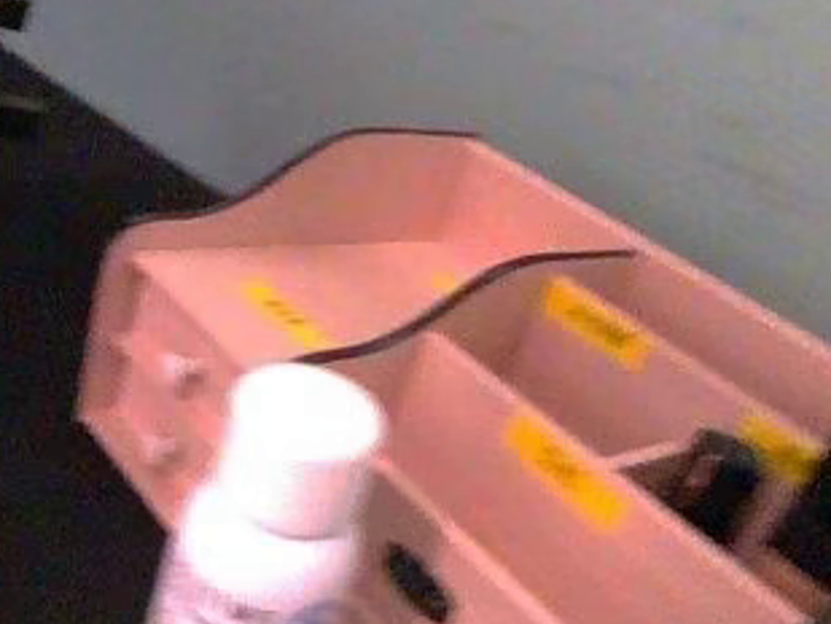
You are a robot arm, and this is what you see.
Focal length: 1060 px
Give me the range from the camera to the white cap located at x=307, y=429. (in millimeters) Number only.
231

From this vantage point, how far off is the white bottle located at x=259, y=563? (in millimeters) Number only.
236

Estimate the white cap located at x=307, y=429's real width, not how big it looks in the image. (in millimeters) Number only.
32

